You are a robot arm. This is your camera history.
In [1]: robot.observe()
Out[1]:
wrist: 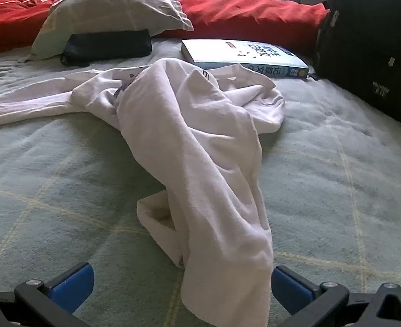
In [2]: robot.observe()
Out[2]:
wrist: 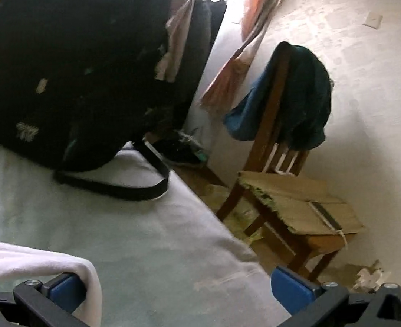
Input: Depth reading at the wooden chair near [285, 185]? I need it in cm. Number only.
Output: 98.8
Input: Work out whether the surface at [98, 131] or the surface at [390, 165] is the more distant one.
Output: surface at [390, 165]
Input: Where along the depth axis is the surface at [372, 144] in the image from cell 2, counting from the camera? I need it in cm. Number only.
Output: 103.0
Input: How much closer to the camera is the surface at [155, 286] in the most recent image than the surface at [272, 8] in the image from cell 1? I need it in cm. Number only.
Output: 51.1
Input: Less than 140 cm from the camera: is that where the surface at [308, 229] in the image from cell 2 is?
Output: yes
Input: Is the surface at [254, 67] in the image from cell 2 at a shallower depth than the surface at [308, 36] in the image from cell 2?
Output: no
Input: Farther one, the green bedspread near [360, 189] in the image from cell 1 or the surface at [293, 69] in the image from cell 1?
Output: surface at [293, 69] in the image from cell 1
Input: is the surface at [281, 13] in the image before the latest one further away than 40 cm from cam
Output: yes
